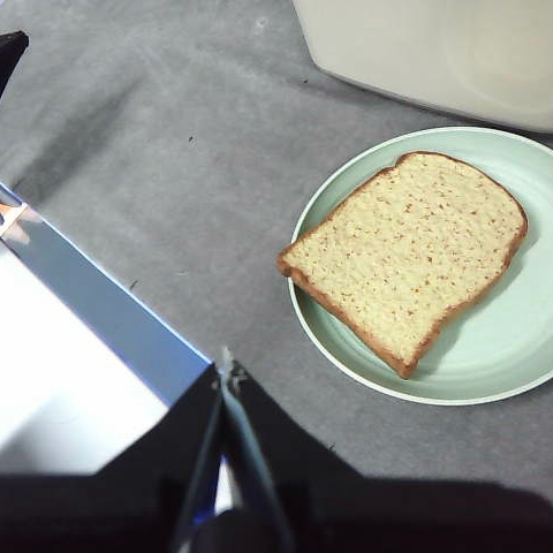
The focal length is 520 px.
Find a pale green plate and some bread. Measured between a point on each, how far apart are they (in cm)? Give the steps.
Pale green plate: pixel (522, 334), depth ~ 31.8 cm
Bread: pixel (415, 247), depth ~ 34.2 cm
Difference in the image plane ~ 7.8 cm
Depth difference = 34.2 - 31.8 = 2.4 cm
Total distance = sqrt(difference in the image plane**2 + depth difference**2) = sqrt(7.8**2 + 2.4**2) = 8.2 cm
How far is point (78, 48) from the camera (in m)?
0.646
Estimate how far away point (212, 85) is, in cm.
52.5
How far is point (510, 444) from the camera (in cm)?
30.0
